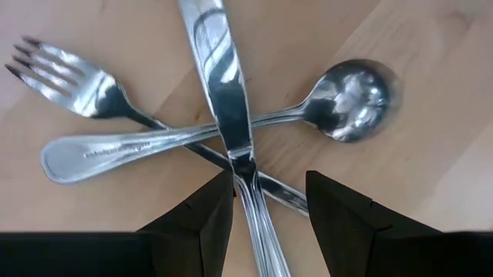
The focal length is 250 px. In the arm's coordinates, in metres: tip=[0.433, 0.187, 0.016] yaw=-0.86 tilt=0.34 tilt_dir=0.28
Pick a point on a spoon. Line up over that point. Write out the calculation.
Spoon: pixel (351, 100)
Spot straight below the gripper: (266, 180)
Error right in the picture ≈ 0.038 m
Error up in the picture ≈ 0.038 m
Picture right, in the arm's axes = (cos(yaw), sin(yaw)) = (cos(-0.86), sin(-0.86)) = (0.652, -0.758)
Picture up, in the arm's axes = (-sin(yaw), cos(yaw)) = (0.758, 0.652)
Move = error right × picture right + error up × picture up = 0.038 × (0.652, -0.758) + 0.038 × (0.758, 0.652) = (0.054, -0.004) m
New position = tip + move = (0.433, 0.187) + (0.054, -0.004) = (0.487, 0.183) m
Length of the move = √(0.054² + (-0.004)²) = 0.054 m
Lined up before the move (within 0.02 m)? 0.054 ≥ 0.02, so no
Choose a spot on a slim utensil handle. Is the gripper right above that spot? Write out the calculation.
Slim utensil handle: pixel (78, 156)
Spot straight below the gripper: (266, 180)
Error right in the picture ≈ -0.081 m
Error up in the picture ≈ 0.013 m
Picture right, in the arm's axes = (cos(yaw), sin(yaw)) = (cos(-0.86), sin(-0.86)) = (0.652, -0.758)
Picture up, in the arm's axes = (-sin(yaw), cos(yaw)) = (0.758, 0.652)
Move = error right × picture right + error up × picture up = -0.081 × (0.652, -0.758) + 0.013 × (0.758, 0.652) = (-0.043, 0.070) m
New position = tip + move = (0.433, 0.187) + (-0.043, 0.070) = (0.390, 0.257) m
Length of the move = √((-0.043)² + 0.070²) = 0.082 m
Lined up (within 0.02 m)? 0.082 ≥ 0.02, so no
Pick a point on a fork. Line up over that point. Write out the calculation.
Fork: pixel (75, 85)
Spot straight below the gripper: (266, 180)
Error right in the picture ≈ -0.082 m
Error up in the picture ≈ 0.043 m
Picture right, in the arm's axes = (cos(yaw), sin(yaw)) = (cos(-0.86), sin(-0.86)) = (0.652, -0.758)
Picture up, in the arm's axes = (-sin(yaw), cos(yaw)) = (0.758, 0.652)
Move = error right × picture right + error up × picture up = -0.082 × (0.652, -0.758) + 0.043 × (0.758, 0.652) = (-0.021, 0.090) m
New position = tip + move = (0.433, 0.187) + (-0.021, 0.090) = (0.412, 0.277) m
Length of the move = √((-0.021)² + 0.090²) = 0.092 m
Lined up before the move (within 0.02 m)? 0.092 ≥ 0.02, so no
